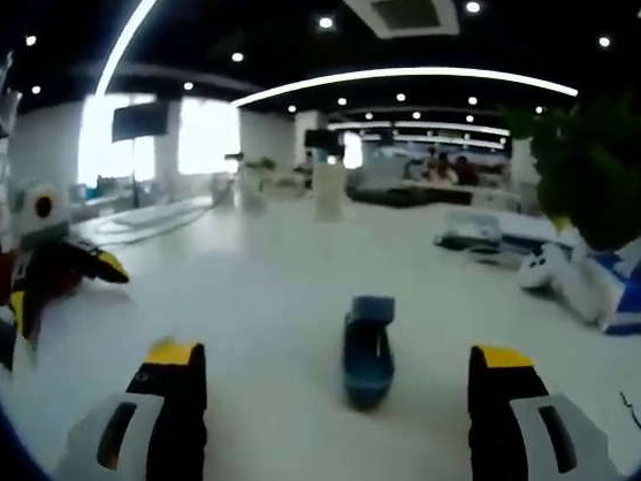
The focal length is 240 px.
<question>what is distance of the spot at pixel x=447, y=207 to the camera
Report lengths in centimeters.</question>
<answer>78.4 cm</answer>
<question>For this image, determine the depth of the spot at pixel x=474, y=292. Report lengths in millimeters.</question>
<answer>217 mm</answer>
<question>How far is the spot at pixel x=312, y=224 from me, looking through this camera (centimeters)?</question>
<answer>50.5 cm</answer>
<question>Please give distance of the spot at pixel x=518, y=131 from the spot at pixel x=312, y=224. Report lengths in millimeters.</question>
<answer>418 mm</answer>
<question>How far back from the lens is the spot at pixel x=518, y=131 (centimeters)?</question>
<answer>23.7 cm</answer>
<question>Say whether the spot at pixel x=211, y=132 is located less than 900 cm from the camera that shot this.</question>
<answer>yes</answer>
